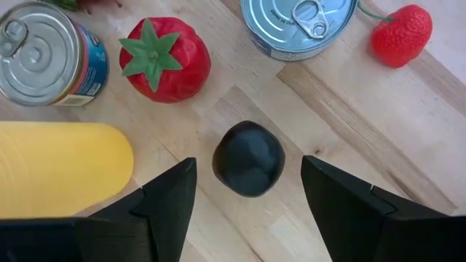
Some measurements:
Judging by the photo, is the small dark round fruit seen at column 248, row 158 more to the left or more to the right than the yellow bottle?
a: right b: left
a: right

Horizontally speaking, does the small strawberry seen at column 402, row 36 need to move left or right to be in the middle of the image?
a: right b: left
b: left

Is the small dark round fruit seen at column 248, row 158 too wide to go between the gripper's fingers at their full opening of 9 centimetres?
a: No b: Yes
a: No

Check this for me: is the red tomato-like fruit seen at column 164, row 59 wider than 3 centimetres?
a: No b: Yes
b: Yes

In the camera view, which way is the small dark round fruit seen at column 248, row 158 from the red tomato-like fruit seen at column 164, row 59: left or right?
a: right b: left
a: right

